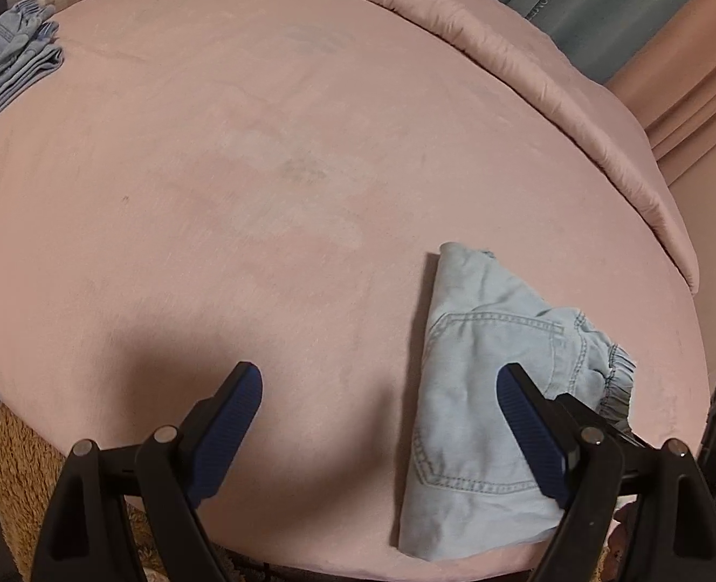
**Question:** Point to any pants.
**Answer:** (x=480, y=384)

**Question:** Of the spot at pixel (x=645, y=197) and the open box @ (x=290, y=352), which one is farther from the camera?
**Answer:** This photo doesn't show any open box.

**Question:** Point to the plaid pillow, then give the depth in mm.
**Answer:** I can't spot any plaid pillow.

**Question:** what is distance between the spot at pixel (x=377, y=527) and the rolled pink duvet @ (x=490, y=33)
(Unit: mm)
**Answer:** About 743 millimetres.

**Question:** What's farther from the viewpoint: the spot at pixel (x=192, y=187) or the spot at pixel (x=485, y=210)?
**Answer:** The spot at pixel (x=485, y=210).

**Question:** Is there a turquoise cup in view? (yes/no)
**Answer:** No.

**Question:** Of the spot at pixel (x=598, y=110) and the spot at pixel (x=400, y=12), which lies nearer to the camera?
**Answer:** The spot at pixel (x=400, y=12).

